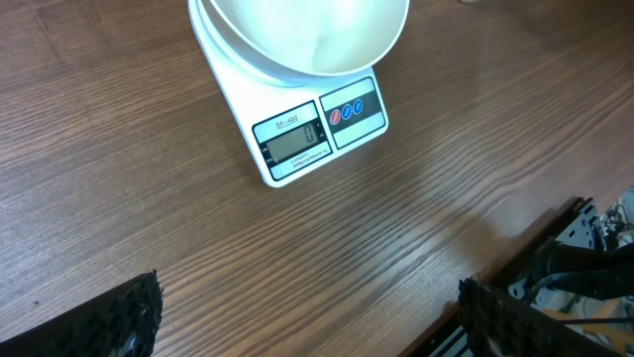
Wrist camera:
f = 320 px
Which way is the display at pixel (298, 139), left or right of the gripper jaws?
Left, that's it.

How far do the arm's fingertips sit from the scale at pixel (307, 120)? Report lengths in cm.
Something like 22.6 centimeters.

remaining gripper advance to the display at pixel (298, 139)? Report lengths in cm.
21.6 centimeters ahead.

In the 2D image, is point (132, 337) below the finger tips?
Yes.

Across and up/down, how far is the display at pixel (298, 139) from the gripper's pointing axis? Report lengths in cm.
It's 1.8 centimeters left and 2.7 centimeters down in the gripper's frame.

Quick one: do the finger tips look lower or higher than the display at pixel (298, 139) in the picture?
The finger tips are lower in the picture.

